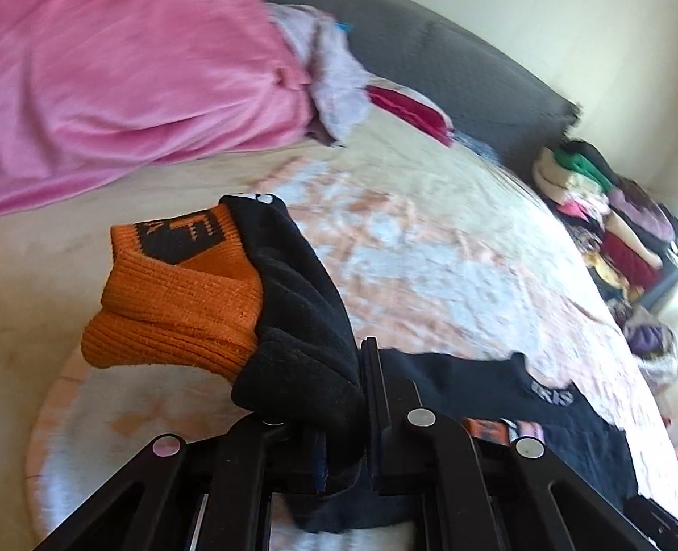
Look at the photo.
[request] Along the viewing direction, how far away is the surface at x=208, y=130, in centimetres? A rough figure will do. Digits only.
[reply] 42
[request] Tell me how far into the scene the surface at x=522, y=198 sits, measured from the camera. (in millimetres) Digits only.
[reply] 1346
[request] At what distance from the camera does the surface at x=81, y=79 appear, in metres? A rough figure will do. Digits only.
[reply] 0.22
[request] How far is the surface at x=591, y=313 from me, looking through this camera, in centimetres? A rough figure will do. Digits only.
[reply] 72
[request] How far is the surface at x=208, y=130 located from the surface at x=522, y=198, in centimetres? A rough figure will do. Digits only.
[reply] 135
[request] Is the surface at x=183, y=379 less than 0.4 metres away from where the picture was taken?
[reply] yes
